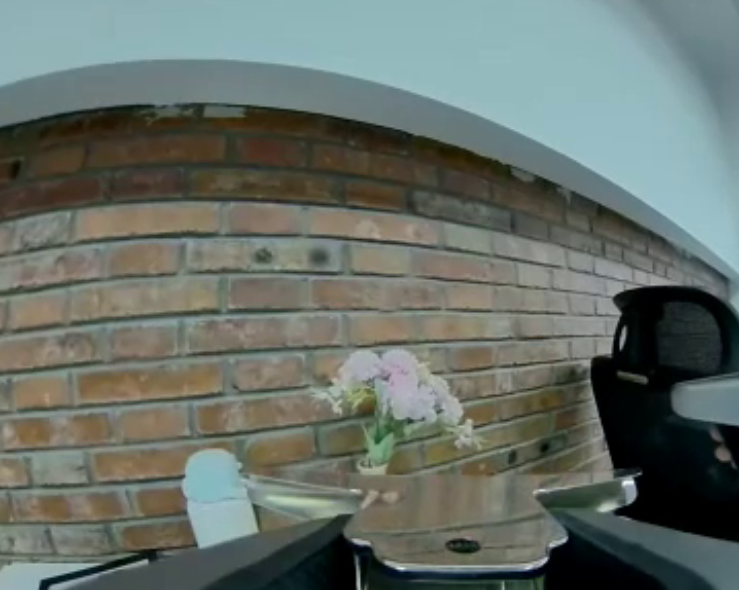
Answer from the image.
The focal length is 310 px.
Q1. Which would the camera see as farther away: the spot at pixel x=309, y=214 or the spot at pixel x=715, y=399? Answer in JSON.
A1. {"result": "spot at pixel x=309, y=214"}

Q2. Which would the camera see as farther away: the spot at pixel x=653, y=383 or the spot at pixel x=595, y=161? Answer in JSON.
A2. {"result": "spot at pixel x=595, y=161"}

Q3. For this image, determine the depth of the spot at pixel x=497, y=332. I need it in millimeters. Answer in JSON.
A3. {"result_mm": 587}

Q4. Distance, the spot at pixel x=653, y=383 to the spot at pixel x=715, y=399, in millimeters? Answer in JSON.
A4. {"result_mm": 351}

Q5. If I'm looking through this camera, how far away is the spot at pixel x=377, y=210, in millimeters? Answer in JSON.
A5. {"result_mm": 543}

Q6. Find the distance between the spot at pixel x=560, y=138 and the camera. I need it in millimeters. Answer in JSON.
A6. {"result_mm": 523}

